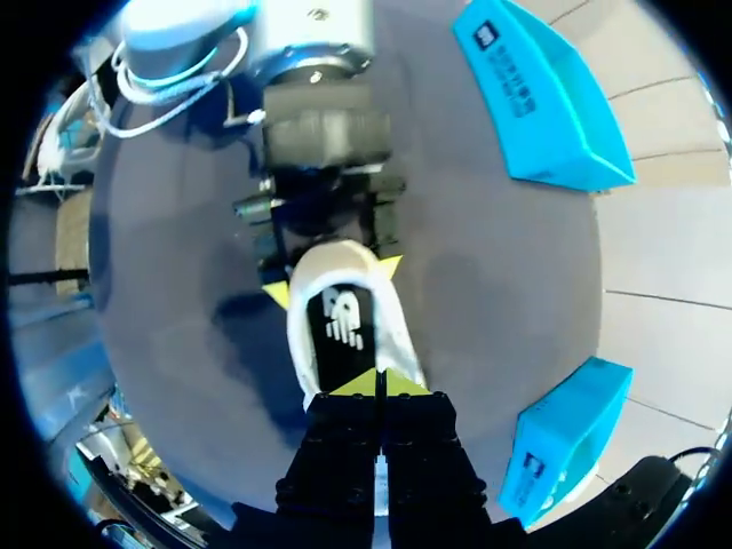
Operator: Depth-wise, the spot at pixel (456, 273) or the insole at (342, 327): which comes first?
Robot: insole at (342, 327)
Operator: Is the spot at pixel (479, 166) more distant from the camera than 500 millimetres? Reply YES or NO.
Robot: NO
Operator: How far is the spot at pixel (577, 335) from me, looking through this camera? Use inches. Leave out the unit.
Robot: 15.0
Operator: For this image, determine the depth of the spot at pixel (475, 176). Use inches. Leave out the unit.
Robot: 11.1
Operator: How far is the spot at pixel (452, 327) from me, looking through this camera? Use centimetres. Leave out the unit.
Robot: 28.5
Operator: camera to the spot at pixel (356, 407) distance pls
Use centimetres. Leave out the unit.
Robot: 8.1
